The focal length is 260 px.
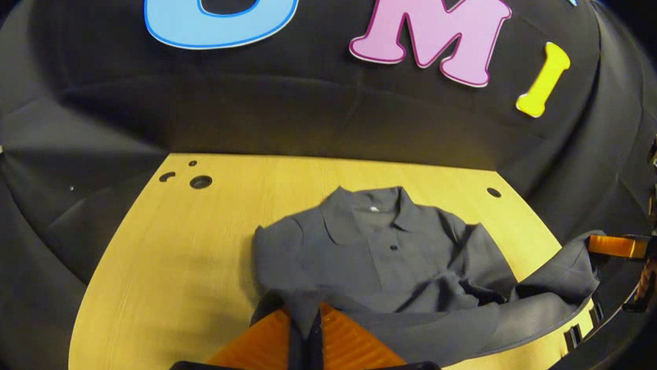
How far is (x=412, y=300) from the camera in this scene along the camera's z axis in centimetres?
33.3

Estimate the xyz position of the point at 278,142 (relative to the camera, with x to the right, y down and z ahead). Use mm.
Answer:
(-114, -113, 566)

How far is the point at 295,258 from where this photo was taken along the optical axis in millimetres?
386

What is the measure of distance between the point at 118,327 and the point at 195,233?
0.247 m

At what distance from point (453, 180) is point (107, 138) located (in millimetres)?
947

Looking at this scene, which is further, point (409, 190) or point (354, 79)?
point (409, 190)

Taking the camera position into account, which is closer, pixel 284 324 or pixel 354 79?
pixel 284 324

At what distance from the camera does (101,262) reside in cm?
29.5

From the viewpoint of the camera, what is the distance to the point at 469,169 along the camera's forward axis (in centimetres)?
75.5

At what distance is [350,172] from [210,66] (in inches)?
17.04

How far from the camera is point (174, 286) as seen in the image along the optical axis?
308mm

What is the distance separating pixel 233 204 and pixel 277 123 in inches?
8.41

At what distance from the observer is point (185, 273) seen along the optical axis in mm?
335

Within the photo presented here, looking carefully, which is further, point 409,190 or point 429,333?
point 409,190

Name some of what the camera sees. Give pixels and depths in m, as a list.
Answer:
- dark grey collared shirt (387, 260): 0.411 m
- wooden table (174, 275): 0.326 m

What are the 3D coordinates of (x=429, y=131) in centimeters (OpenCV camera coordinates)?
(24.9, -14.8, 57.2)

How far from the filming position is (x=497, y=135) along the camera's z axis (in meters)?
0.590

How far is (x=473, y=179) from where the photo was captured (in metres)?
0.712
